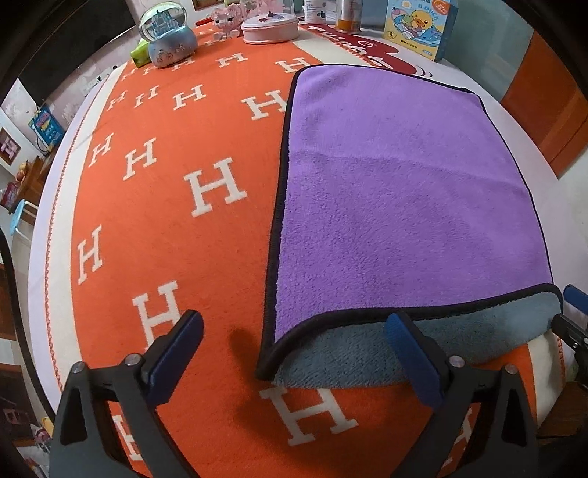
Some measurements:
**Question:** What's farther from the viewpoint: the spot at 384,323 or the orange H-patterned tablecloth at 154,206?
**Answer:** The orange H-patterned tablecloth at 154,206

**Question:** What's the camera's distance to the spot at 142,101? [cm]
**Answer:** 24.2cm

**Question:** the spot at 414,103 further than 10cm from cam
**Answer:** Yep

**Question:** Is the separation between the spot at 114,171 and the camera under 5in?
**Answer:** Nope

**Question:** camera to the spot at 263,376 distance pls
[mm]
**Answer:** 106mm

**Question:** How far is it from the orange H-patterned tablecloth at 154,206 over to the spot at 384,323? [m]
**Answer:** 0.194m

